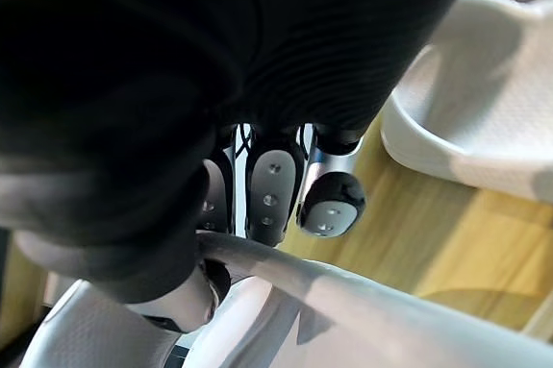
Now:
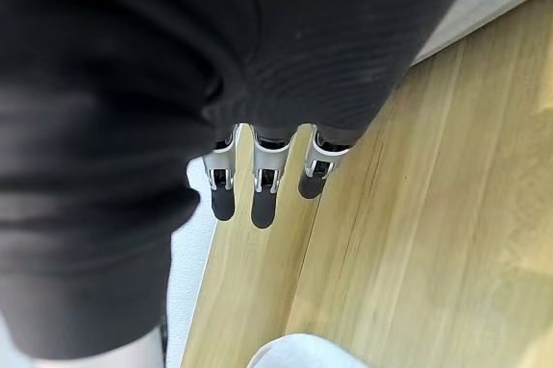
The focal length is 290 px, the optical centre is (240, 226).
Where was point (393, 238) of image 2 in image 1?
[373, 262]
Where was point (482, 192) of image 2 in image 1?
[408, 260]
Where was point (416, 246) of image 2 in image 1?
[379, 272]
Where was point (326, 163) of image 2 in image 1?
on the gripper
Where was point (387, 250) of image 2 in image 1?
[369, 267]
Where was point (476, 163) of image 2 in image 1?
[412, 244]
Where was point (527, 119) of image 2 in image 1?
[433, 235]
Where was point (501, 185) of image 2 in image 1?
[414, 261]
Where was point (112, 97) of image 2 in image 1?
on the gripper
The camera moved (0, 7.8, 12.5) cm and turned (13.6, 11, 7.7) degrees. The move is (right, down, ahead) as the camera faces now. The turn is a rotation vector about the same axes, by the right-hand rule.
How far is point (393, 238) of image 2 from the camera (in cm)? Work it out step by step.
In image 1: (373, 262)
Lens distortion: small
Corrected for the turn = (373, 262) rotated by (-13.6, -11, -7.7) degrees = (323, 316)
Disparity in y = 316 − 238 = 78 px
Pixels from centre = 316 − 226 = 90 px
Depth = (focal length × move down − pixels from centre × move ahead) / disparity = (290 × 7.8 − 90 × 12.5) / 78 = (2262 − 1125) / 78 = 1137 / 78 = 14.6 cm
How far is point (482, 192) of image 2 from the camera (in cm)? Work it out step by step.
In image 1: (408, 260)
Lens distortion: small
Corrected for the turn = (408, 260) rotated by (-13.6, -11, -7.7) degrees = (353, 308)
Disparity in x = 353 − 482 = -129 px
Pixels from centre = 353 − 240 = 113 px
Depth = (focal length × move right − pixels from centre × move ahead) / disparity = (290 × 0 − 113 × 12.5) / (-129) = (0 − 1412.5) / (-129) = -1412.5 / (-129) = 10.9 cm
